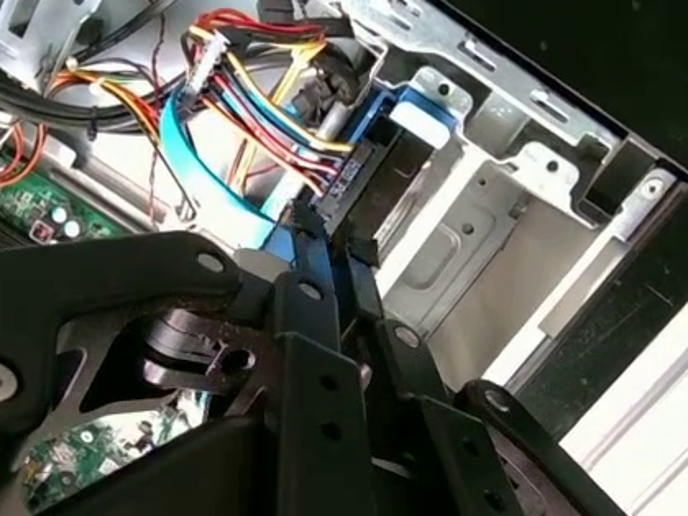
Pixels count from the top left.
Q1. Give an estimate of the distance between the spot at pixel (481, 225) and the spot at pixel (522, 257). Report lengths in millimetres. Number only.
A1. 70

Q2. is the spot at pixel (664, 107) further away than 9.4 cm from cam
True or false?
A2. true

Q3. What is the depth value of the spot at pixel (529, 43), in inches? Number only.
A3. 6.5

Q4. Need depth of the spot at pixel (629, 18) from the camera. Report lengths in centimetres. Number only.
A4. 16.4

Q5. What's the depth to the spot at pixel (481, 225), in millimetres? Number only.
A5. 353

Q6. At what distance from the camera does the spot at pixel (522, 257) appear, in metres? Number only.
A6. 0.285

